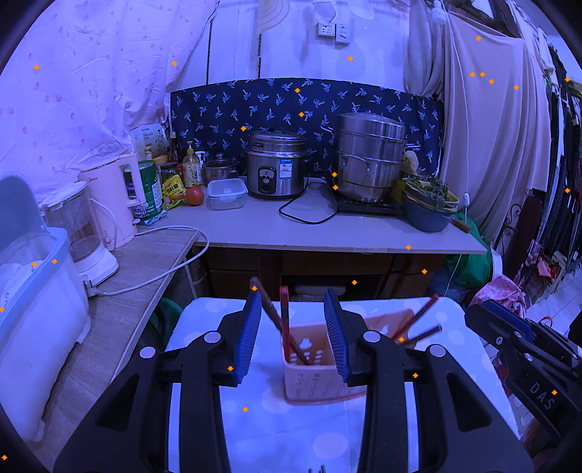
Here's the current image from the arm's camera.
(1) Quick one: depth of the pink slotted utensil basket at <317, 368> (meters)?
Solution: 0.210 m
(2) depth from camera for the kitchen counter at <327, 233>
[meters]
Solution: 0.684 m
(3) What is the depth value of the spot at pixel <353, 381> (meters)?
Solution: 0.064 m
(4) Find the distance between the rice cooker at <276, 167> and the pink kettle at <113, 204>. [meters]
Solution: 0.577 m
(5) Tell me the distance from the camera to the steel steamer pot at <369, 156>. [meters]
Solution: 0.708 m
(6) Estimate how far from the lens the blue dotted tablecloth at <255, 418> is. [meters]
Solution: 0.254 m
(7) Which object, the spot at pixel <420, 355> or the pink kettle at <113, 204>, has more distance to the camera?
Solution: the pink kettle at <113, 204>
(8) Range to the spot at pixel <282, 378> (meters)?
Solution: 0.323 m
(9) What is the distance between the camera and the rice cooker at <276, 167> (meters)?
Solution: 0.808 m
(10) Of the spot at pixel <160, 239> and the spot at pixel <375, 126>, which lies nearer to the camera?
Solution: the spot at pixel <160, 239>
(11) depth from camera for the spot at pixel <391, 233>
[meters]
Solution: 0.714 m
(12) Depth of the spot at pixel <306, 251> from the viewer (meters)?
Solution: 0.735 m
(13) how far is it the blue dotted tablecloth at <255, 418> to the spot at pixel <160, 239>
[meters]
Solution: 0.509 m
